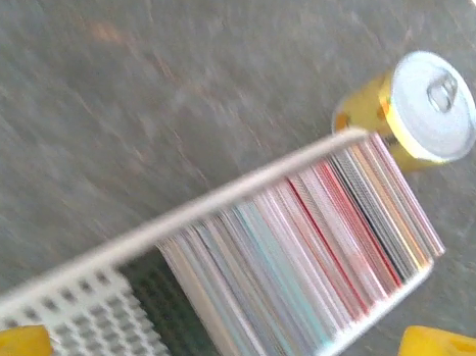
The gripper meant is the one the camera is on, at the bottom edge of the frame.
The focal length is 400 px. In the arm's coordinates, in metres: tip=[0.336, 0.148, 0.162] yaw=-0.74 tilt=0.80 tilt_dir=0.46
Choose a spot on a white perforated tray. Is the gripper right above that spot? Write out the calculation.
White perforated tray: pixel (99, 346)
Where the gripper would land: (138, 324)
Error right in the image ≈ -0.020 m
Error up in the image ≈ -0.010 m
Image right, in the arm's axes = (cos(yaw), sin(yaw)) = (cos(-0.74), sin(-0.74)) = (0.738, -0.674)
Image up, in the arm's axes = (-sin(yaw), cos(yaw)) = (0.674, 0.738)
Move = error right × image right + error up × image up = -0.020 × (0.738, -0.674) + (-0.010) × (0.674, 0.738) = (-0.022, 0.006) m
Goal = tip + move = (0.336, 0.148) + (-0.022, 0.006) = (0.314, 0.154) m
Length of the move = √((-0.022)² + 0.006²) = 0.023 m
Lined up (within 0.02 m)? 0.023 ≥ 0.02, so no
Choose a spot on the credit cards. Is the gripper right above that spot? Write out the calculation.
Credit cards: pixel (304, 260)
Where the gripper would land: (138, 324)
Error right in the image ≈ 0.075 m
Error up in the image ≈ 0.032 m
Image right, in the arm's axes = (cos(yaw), sin(yaw)) = (cos(-0.74), sin(-0.74)) = (0.738, -0.674)
Image up, in the arm's axes = (-sin(yaw), cos(yaw)) = (0.674, 0.738)
Move = error right × image right + error up × image up = 0.075 × (0.738, -0.674) + 0.032 × (0.674, 0.738) = (0.077, -0.027) m
Goal = tip + move = (0.336, 0.148) + (0.077, -0.027) = (0.413, 0.121) m
Length of the move = √(0.077² + (-0.027)²) = 0.082 m
Lined up (within 0.02 m)? 0.082 ≥ 0.02, so no
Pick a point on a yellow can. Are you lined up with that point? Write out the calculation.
Yellow can: pixel (421, 106)
Where the gripper would land: (138, 324)
Error right in the image ≈ 0.164 m
Error up in the image ≈ 0.133 m
Image right, in the arm's axes = (cos(yaw), sin(yaw)) = (cos(-0.74), sin(-0.74)) = (0.738, -0.674)
Image up, in the arm's axes = (-sin(yaw), cos(yaw)) = (0.674, 0.738)
Move = error right × image right + error up × image up = 0.164 × (0.738, -0.674) + 0.133 × (0.674, 0.738) = (0.211, -0.012) m
Goal = tip + move = (0.336, 0.148) + (0.211, -0.012) = (0.547, 0.136) m
Length of the move = √(0.211² + (-0.012)²) = 0.211 m
Lined up (within 0.02 m)? 0.211 ≥ 0.02, so no
